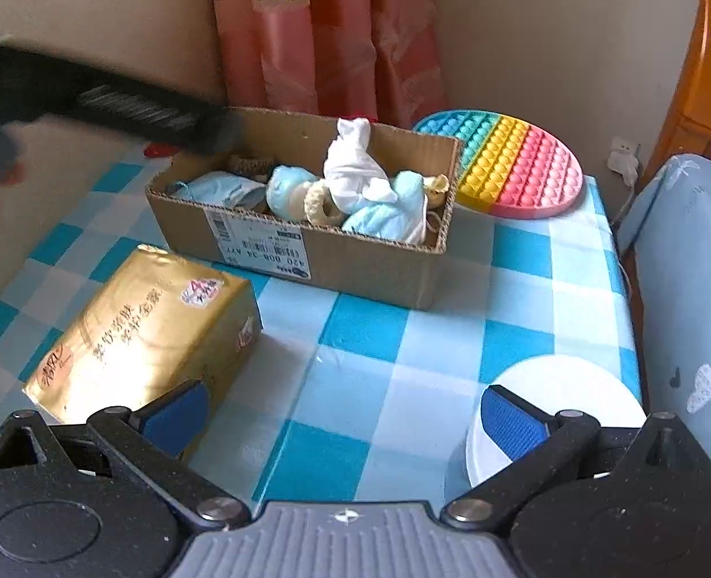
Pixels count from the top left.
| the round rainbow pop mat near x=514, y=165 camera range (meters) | 0.412 |
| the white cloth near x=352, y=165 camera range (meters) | 0.307 |
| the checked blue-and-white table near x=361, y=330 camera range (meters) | 0.292 |
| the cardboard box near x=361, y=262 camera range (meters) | 0.277 |
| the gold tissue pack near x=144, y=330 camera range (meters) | 0.216 |
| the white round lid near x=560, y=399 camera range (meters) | 0.180 |
